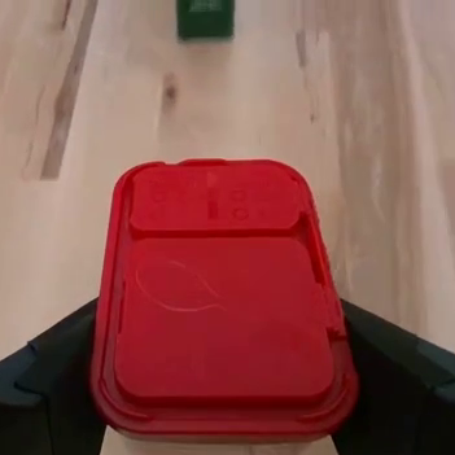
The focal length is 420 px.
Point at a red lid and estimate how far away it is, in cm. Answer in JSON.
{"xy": [222, 362], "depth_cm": 7.3}
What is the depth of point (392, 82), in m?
0.221
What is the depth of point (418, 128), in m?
0.209
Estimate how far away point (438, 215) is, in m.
0.190
